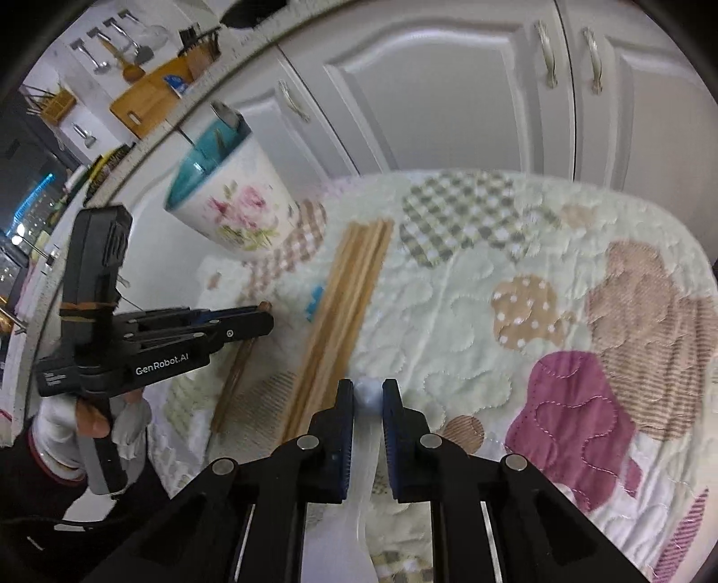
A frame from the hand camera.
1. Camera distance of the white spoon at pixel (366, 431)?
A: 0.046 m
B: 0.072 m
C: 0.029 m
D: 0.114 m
D: 0.114 m
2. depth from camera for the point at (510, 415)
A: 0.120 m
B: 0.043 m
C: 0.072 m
A: 0.120 m
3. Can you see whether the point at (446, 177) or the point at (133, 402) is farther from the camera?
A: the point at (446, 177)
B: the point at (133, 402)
A: the point at (446, 177)
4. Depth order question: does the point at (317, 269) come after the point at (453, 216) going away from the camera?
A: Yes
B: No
A: Yes
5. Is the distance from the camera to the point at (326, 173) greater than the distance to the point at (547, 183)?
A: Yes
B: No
A: Yes
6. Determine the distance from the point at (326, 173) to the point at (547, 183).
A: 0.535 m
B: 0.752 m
A: 0.535 m
